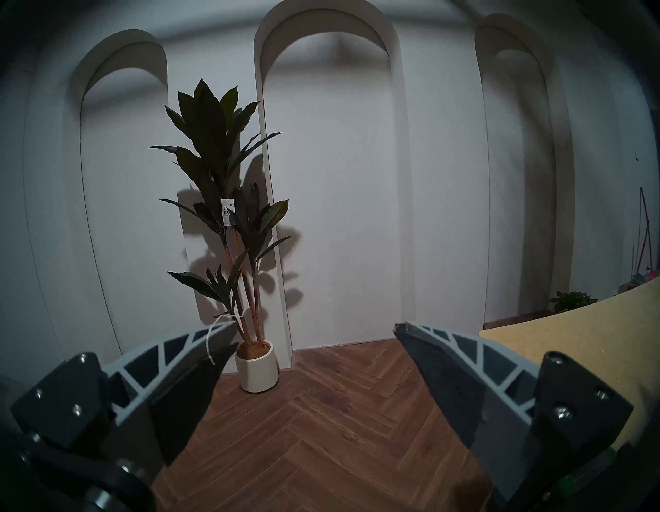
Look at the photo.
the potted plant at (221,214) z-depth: 1.1 m
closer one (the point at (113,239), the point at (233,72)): the point at (233,72)
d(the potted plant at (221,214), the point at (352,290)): 0.9 m
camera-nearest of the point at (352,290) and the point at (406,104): the point at (406,104)
